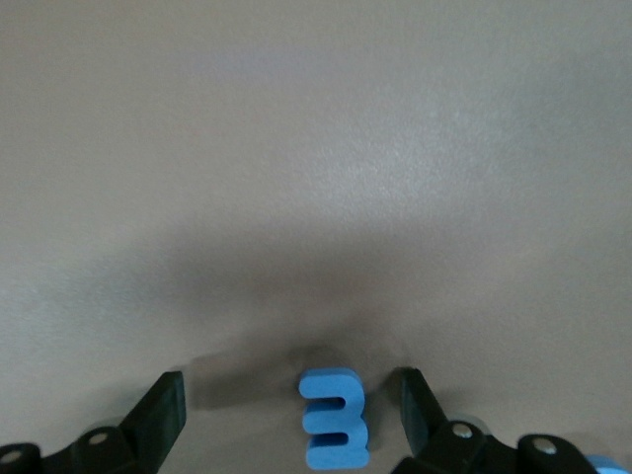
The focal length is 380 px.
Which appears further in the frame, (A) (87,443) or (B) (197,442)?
(B) (197,442)

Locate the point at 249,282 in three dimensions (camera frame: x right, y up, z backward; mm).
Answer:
(-27, -17, -148)

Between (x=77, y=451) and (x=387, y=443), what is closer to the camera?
(x=77, y=451)

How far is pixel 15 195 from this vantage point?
0.150m

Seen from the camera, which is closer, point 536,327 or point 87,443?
point 87,443

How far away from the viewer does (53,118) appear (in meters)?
0.148

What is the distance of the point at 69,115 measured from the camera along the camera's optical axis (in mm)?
148

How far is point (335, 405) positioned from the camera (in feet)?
0.484

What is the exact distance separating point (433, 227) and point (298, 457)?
0.105m

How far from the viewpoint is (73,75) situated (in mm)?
147

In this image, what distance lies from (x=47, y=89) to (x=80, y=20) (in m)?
0.029

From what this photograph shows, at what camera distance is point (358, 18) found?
14.0 centimetres

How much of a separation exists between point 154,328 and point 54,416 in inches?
2.24

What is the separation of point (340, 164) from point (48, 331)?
5.29 inches

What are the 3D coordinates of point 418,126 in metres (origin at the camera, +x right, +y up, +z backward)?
(0.037, 0.041, -0.141)

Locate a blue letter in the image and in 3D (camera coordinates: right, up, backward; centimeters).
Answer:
(335, 416), at (0.6, -6.7, -14.4)

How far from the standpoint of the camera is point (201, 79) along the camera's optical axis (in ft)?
0.473

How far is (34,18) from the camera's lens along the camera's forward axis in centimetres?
14.6
